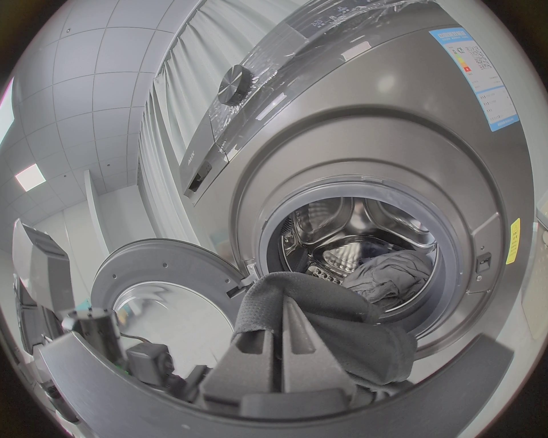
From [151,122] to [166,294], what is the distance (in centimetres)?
201.9

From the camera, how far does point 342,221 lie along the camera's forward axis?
0.45 meters

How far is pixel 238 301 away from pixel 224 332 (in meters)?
0.08

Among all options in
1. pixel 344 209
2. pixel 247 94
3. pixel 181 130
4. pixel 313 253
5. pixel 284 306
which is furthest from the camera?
pixel 181 130

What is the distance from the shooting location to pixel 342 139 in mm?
136

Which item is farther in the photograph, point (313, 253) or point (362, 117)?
point (313, 253)

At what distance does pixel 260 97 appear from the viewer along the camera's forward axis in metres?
0.15

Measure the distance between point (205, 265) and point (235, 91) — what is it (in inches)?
11.64

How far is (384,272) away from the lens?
0.837 feet

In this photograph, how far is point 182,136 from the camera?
1092 mm

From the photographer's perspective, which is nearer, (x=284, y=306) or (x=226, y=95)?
(x=284, y=306)

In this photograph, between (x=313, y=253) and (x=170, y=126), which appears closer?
(x=313, y=253)

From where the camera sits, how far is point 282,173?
19.5 centimetres

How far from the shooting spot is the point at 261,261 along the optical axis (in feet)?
0.91

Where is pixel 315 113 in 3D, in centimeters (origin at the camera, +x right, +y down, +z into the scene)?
(4.2, -10.9, 13.2)

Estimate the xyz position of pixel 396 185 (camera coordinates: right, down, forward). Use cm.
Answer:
(11.9, -3.2, 11.8)

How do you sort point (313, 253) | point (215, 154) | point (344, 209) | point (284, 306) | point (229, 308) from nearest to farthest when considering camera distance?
point (284, 306) → point (215, 154) → point (229, 308) → point (344, 209) → point (313, 253)

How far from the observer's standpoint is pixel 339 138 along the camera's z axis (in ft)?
0.45

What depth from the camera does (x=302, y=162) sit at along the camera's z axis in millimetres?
173

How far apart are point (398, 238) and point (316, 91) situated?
44.2 cm

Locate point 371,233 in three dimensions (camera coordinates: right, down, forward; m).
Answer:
(0.296, 0.048, 0.408)

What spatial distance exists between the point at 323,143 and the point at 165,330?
0.43 m

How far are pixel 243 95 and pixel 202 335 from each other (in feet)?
1.44
